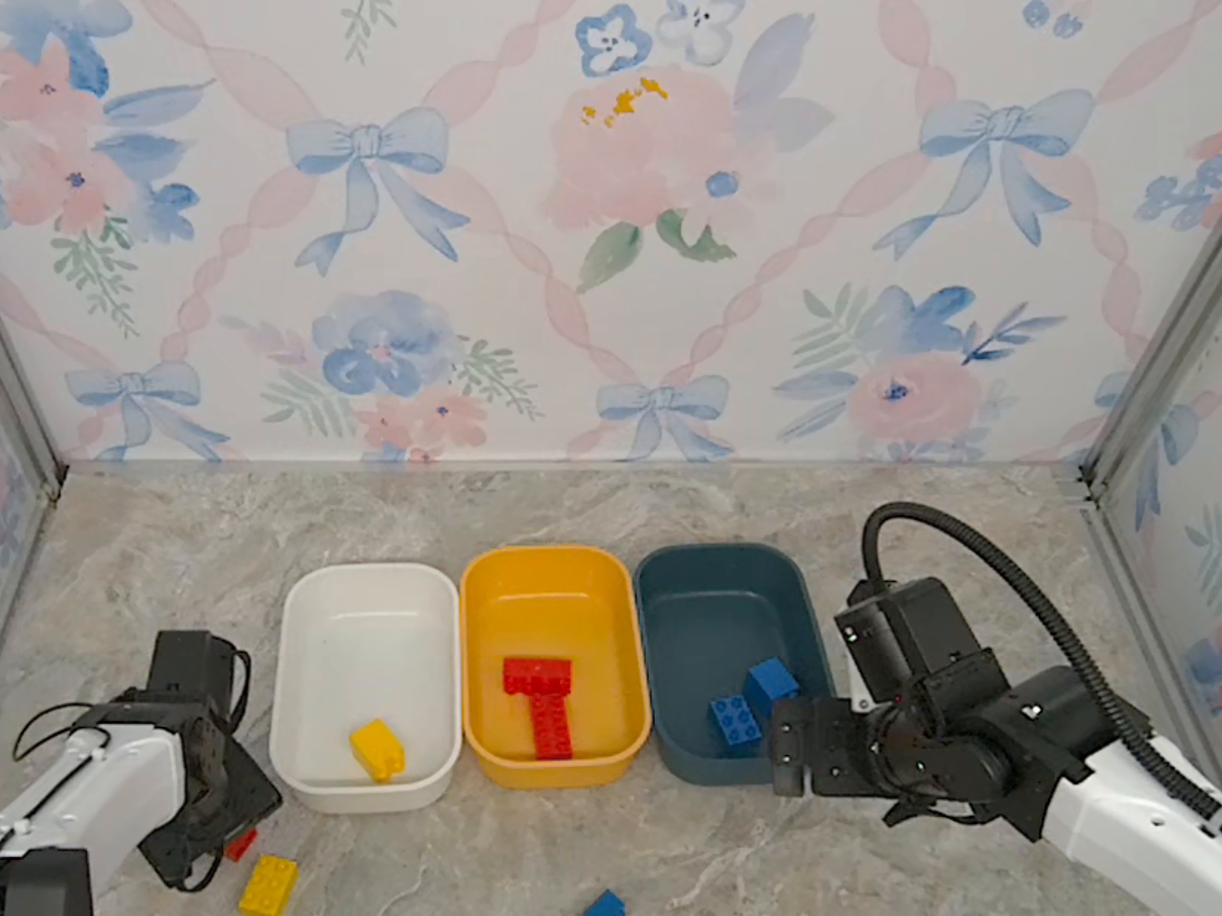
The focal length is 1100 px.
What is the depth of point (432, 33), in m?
0.909
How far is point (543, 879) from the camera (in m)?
0.932
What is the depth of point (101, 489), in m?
1.222
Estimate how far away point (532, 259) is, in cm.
107.2
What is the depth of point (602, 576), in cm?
106.7
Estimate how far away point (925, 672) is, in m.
0.622
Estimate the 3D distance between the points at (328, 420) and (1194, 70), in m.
0.864
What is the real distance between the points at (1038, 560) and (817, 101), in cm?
53.1
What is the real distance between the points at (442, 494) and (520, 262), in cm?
27.0
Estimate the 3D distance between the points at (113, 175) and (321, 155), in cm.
19.2
